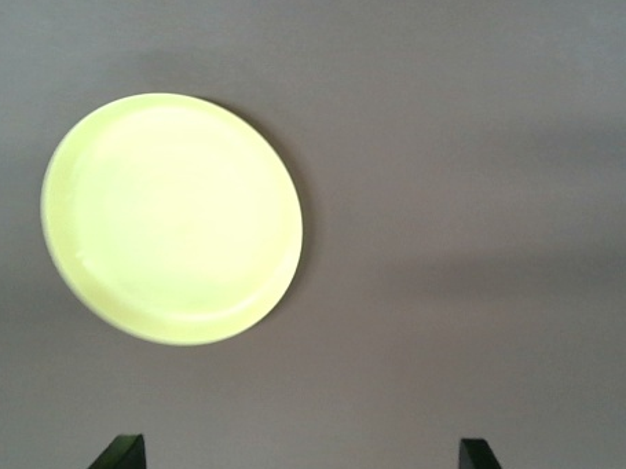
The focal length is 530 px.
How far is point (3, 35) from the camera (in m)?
0.360
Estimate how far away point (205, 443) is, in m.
0.460
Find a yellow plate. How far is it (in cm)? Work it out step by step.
Location: (172, 224)
Endpoints: (77, 124), (266, 313)
Apparent span = sqrt((266 - 77)^2 + (313 - 124)^2) = 267 px
Real span: about 18.8 cm
Distance = focal length * real span / apparent span = 530 * 18.8 / 267 = 37.3 cm
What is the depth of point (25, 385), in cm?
44.5
